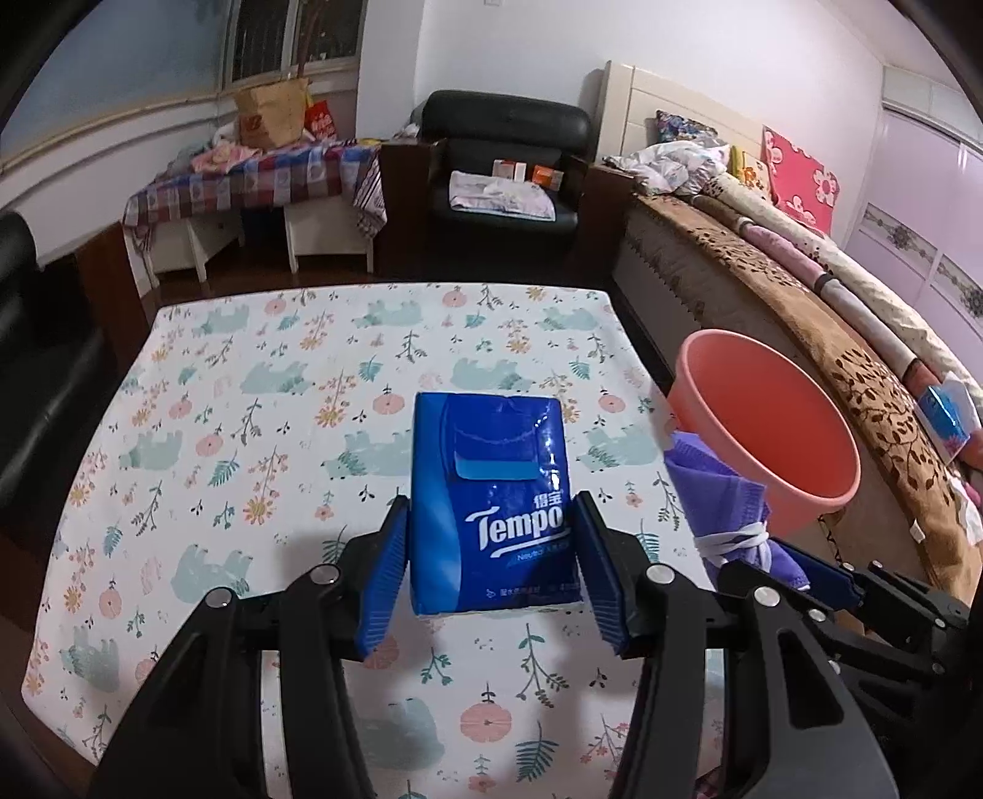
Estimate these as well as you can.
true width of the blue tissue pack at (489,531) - 1.9 in
